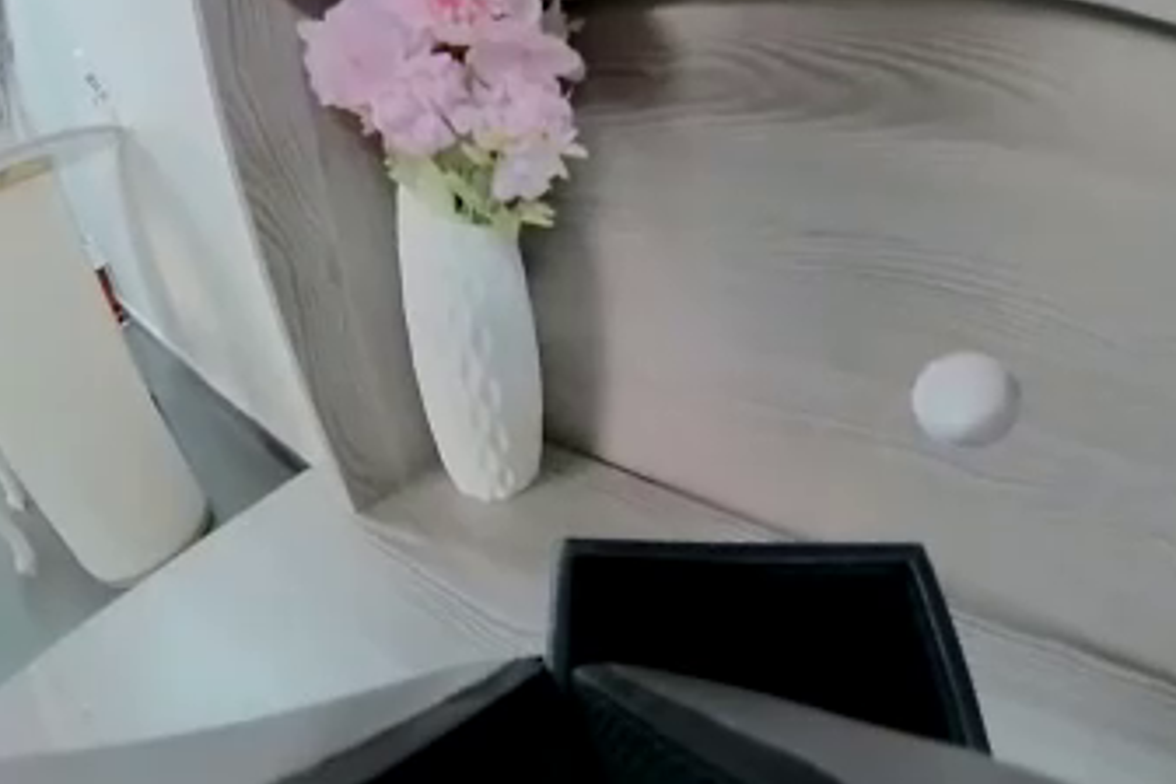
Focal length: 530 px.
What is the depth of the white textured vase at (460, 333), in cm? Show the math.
True span ≈ 6.9 cm
Edges: (411, 341), (532, 322)
Span in pixels = √((532 - 411)² + (341 - 322)²) = 122 px
Depth = focal length × true span / span in pixels = 530 × 6.9 / 122 = 30.0 cm
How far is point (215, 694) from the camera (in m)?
0.237
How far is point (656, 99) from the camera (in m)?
0.228
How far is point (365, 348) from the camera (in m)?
0.309
